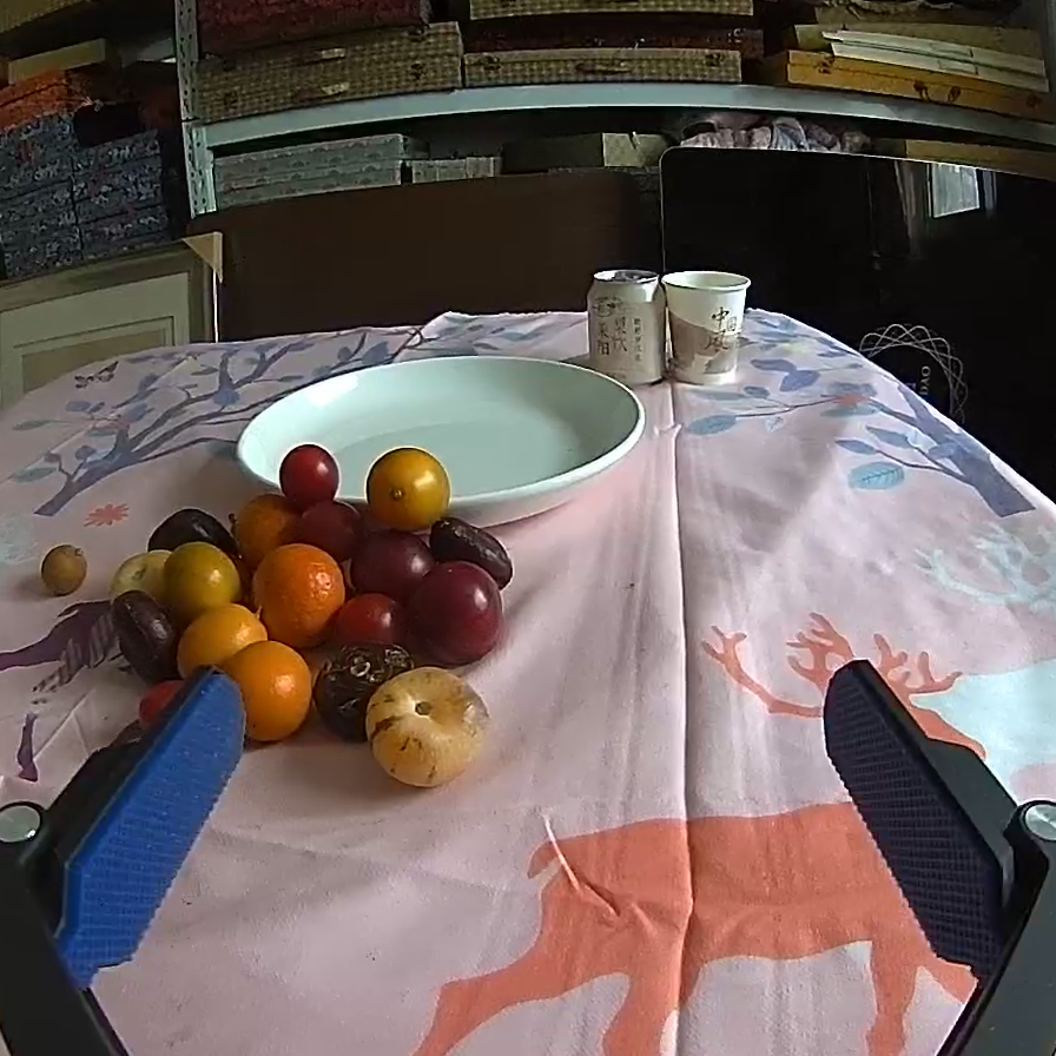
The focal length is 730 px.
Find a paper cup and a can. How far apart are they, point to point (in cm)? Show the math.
Paper cup: pixel (705, 298), depth ≈ 54.5 cm
Can: pixel (626, 298), depth ≈ 55.9 cm
Difference in the image plane ≈ 6.0 cm
Depth difference = 55.9 - 54.5 = 1.4 cm
Distance = √(difference in the image plane² + depth difference²) = √(6.0² + 1.4²) = 6.2 cm
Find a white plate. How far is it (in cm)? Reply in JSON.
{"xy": [515, 431], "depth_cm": 50.3}
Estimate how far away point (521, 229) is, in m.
1.297
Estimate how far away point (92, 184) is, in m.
1.312
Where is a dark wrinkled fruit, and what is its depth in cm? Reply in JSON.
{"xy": [357, 671], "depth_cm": 25.5}
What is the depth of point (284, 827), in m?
0.207
